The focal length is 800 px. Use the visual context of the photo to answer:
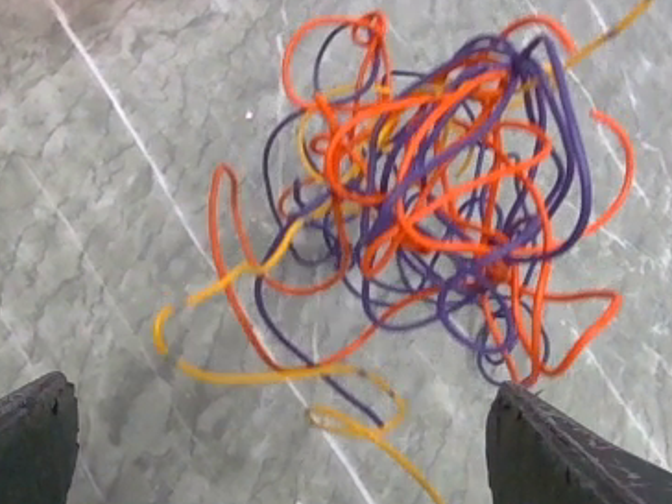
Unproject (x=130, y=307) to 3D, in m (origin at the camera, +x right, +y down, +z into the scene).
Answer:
(-0.072, 0.019, 0.276)

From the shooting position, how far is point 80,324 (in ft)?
0.87

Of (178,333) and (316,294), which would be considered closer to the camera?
(178,333)

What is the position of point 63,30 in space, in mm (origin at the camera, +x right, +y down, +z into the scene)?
(-107, -86, 313)

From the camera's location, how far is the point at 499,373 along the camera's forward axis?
32.3 centimetres

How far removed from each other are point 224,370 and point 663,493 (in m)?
0.20

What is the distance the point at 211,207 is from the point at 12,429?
0.20 meters

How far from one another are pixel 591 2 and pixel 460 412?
26.3 centimetres

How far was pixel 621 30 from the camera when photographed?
1.483ft

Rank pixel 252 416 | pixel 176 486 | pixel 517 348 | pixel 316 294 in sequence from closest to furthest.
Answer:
pixel 176 486 → pixel 252 416 → pixel 316 294 → pixel 517 348

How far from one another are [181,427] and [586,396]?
0.17m

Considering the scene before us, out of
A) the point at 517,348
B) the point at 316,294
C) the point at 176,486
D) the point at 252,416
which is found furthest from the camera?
the point at 517,348

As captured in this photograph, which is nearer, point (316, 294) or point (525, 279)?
point (316, 294)

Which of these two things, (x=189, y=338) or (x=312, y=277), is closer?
(x=189, y=338)

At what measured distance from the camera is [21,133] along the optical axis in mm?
288

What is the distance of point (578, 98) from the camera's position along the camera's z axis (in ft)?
1.35

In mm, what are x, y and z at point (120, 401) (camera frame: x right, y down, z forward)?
(-71, 50, 260)

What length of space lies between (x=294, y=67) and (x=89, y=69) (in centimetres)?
8.8

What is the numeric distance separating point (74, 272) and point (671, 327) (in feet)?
0.87

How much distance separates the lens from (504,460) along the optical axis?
0.437ft

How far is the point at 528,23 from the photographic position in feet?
1.39

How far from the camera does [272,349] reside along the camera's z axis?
28.9 centimetres

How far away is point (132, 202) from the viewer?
29.3cm
